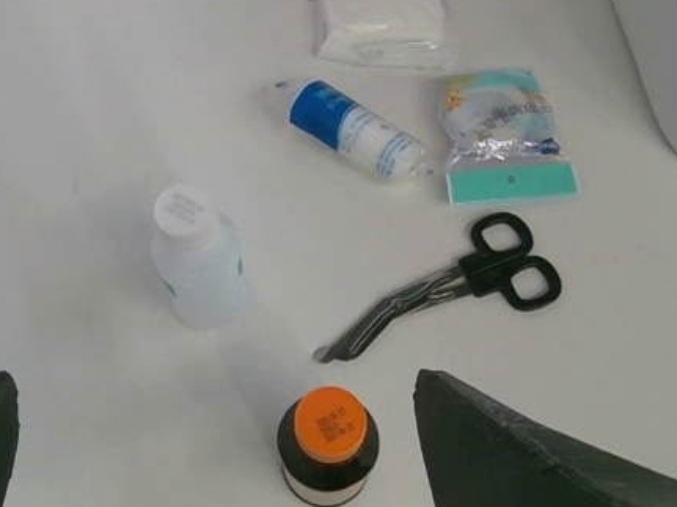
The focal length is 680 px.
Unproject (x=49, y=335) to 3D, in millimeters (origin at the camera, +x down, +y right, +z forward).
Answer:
(48, -170, 376)

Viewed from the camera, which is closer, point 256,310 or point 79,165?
point 256,310

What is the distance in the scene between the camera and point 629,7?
481 millimetres

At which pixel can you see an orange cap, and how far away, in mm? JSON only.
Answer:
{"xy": [330, 423], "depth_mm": 265}

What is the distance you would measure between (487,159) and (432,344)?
0.396ft

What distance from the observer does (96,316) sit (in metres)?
0.383

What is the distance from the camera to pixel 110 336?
37.8 centimetres

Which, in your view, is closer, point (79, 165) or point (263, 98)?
point (79, 165)

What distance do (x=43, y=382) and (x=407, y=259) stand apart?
8.79 inches

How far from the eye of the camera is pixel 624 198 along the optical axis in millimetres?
435

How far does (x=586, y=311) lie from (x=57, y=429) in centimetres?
30.1

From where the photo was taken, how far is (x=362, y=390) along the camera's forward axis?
0.371 metres

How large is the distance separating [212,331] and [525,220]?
19.6 cm

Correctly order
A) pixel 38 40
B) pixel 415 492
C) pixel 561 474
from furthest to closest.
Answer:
pixel 38 40, pixel 415 492, pixel 561 474

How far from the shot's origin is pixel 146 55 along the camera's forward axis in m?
0.478

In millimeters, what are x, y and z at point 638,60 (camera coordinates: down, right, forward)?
(-120, 184, 471)

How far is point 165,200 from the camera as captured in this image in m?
0.308

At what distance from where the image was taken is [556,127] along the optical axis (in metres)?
0.445
